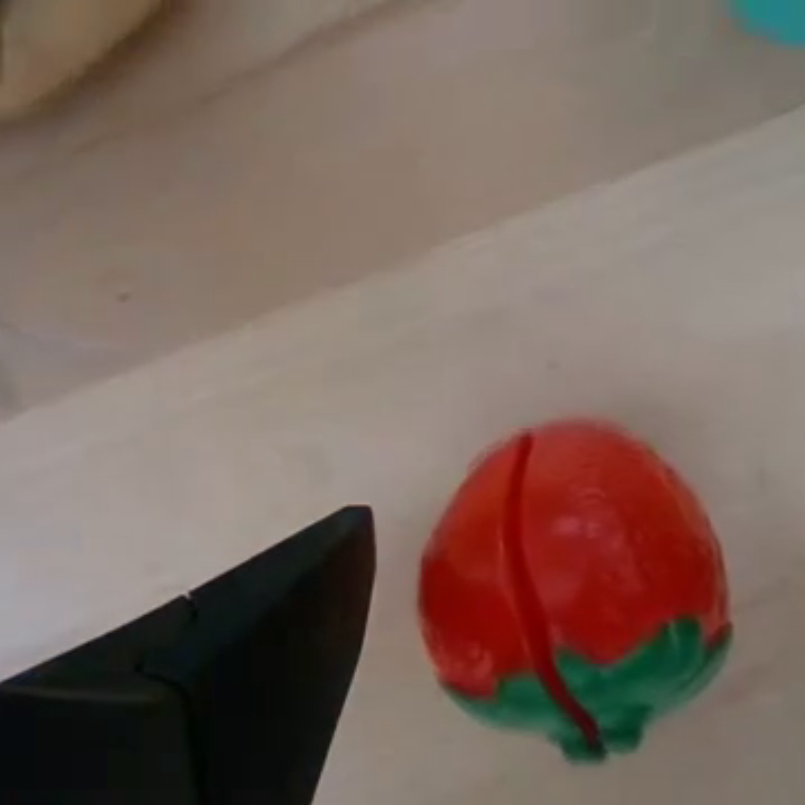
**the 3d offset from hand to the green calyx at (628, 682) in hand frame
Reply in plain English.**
The gripper-frame move from the fingertips to the green calyx at (628, 682) is 0.5 cm right, 0.8 cm down and 2.2 cm back.

